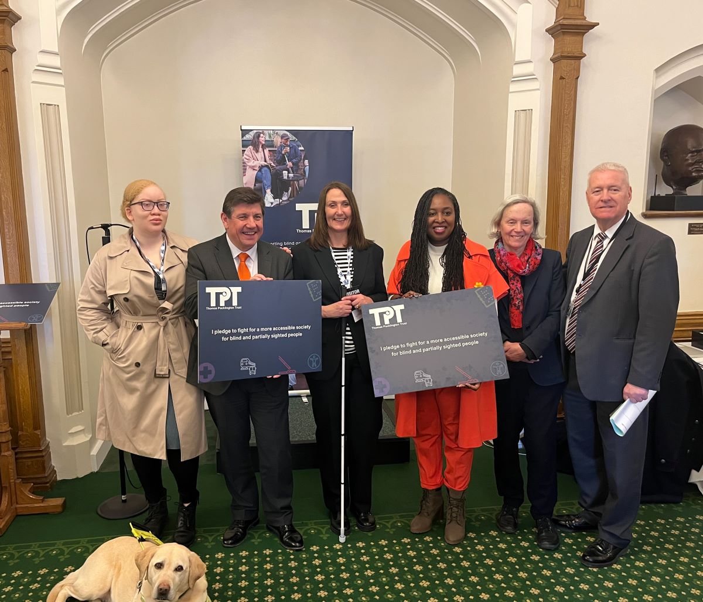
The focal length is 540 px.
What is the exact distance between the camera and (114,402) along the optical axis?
252 cm

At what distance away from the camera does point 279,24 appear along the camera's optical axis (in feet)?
14.0

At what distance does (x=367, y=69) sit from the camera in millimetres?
4438

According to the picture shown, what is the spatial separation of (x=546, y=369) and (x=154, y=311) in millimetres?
1824

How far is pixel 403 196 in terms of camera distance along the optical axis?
466 cm

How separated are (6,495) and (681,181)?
4.85m

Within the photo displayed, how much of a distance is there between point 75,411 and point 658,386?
326 centimetres

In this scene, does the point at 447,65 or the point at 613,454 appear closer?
the point at 613,454

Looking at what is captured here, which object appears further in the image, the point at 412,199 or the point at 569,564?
the point at 412,199

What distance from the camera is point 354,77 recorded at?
4.43 meters

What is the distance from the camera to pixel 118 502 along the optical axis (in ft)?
9.95

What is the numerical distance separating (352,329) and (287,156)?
2.10 meters

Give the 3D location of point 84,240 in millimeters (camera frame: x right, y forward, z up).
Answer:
(-1695, 3443, 384)

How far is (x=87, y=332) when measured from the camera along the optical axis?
2.41 meters

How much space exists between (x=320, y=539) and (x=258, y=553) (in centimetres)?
31

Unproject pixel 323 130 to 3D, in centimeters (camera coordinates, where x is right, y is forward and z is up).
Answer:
(-22, 419, 131)

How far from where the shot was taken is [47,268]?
10.6 feet

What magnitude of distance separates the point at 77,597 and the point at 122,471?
883mm

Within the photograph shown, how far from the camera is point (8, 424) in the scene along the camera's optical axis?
286 centimetres

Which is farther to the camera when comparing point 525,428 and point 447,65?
point 447,65

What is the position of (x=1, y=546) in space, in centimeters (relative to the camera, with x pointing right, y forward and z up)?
(-171, 265, -120)
